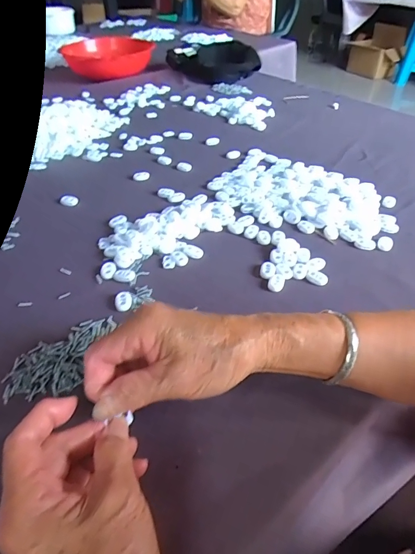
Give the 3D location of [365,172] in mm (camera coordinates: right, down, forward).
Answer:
(242, -161, 571)

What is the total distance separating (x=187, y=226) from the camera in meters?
0.45

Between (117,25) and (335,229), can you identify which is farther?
(117,25)

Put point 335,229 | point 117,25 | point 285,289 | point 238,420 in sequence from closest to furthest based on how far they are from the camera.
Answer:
point 238,420 → point 285,289 → point 335,229 → point 117,25

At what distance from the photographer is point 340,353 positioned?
0.855ft

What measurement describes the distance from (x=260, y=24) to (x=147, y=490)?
1663 millimetres

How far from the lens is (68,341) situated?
0.33 meters

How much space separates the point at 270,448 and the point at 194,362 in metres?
0.10

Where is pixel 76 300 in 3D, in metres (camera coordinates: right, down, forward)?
(-0.132, 0.023, 0.373)

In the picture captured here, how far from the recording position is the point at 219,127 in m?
0.70

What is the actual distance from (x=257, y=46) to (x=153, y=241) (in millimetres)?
1329

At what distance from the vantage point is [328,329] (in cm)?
26.2

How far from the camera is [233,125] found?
2.343 feet

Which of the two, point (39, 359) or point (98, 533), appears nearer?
point (98, 533)

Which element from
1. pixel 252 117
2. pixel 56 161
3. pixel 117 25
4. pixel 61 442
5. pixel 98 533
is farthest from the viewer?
pixel 117 25

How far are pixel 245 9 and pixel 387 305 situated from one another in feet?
4.76

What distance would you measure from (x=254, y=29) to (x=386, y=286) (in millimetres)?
1424

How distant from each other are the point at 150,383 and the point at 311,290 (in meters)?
0.22

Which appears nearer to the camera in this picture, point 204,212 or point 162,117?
point 204,212

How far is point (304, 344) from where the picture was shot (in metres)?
0.26

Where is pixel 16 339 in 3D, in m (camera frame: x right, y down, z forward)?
(-0.173, 0.057, 0.336)

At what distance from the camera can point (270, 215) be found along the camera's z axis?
47.8 centimetres

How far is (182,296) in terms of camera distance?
0.38 meters
